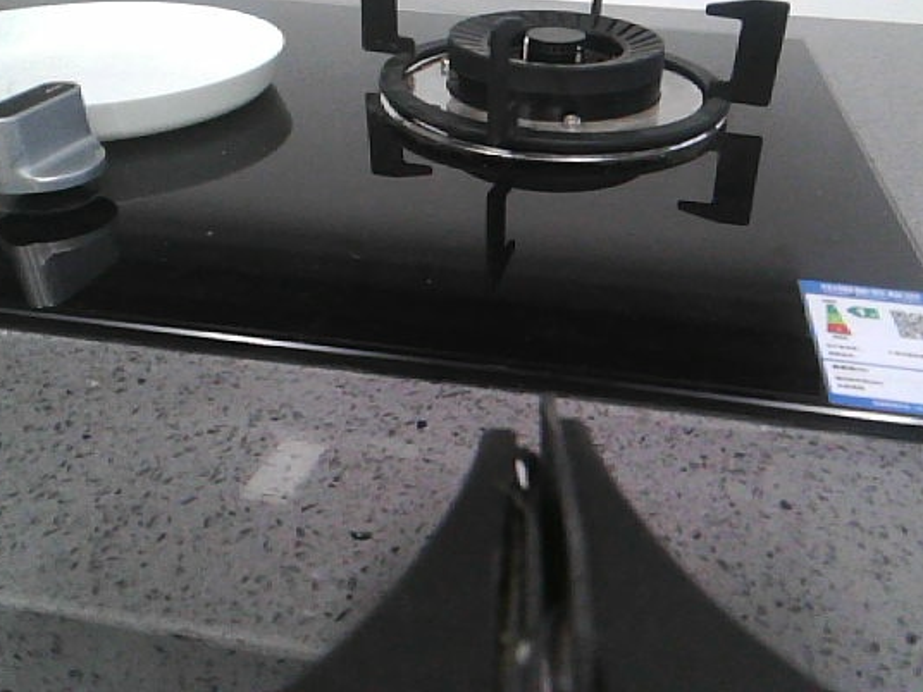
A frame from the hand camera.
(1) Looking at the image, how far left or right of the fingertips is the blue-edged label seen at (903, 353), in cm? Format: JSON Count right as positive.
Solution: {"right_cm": 10.8}
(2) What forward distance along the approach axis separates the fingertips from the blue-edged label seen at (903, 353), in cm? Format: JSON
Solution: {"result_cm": 12.6}
